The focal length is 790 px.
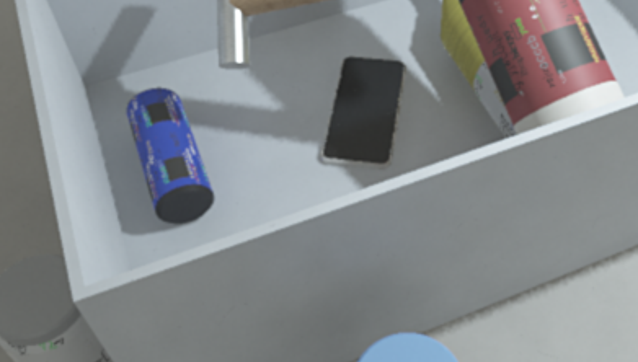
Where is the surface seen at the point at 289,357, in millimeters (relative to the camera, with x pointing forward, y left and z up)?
(606, 21, -132)

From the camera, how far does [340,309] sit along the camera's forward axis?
0.576 m

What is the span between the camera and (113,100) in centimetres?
84.1

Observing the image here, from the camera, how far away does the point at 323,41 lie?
87.2cm

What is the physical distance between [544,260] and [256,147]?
0.994ft

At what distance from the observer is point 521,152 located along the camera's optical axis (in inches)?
19.78

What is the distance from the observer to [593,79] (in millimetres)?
573

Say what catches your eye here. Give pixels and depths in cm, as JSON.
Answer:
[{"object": "can", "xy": [168, 157], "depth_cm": 72.1}, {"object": "phone", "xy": [364, 113], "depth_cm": 79.5}]

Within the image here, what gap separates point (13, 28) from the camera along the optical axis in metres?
0.922

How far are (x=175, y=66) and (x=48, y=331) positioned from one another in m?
0.366

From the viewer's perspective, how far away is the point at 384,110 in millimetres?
795

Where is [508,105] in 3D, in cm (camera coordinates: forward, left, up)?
(61.1, -15.0, 6.0)

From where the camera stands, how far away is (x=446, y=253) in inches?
22.48
